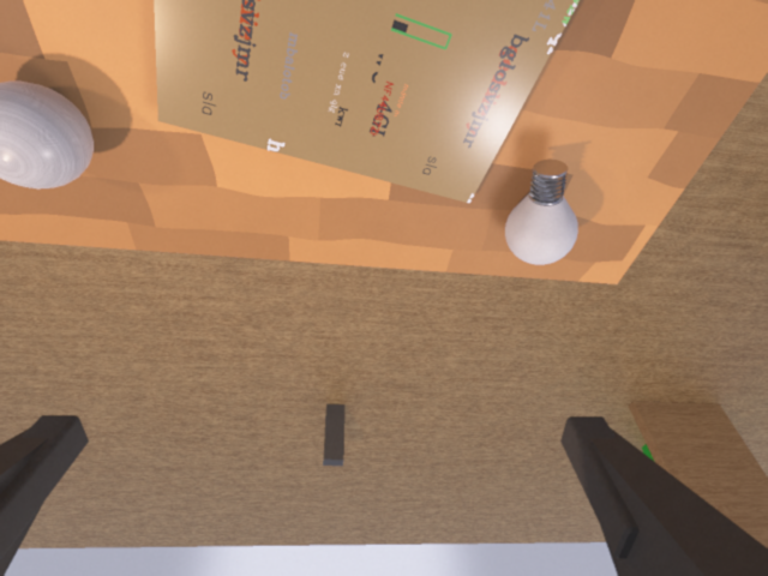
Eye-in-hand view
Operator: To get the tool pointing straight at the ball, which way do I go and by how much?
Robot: Left by 19.4 cm and up by 2.5 cm
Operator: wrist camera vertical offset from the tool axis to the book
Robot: Up by 5.5 cm
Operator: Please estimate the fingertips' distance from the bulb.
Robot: About 29.6 cm
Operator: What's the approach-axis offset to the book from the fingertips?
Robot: About 25.7 cm
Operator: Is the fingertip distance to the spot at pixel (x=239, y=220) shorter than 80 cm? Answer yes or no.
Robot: Yes
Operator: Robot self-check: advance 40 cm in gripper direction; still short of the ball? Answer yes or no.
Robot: No
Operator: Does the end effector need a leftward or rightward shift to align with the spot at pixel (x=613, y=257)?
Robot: Right
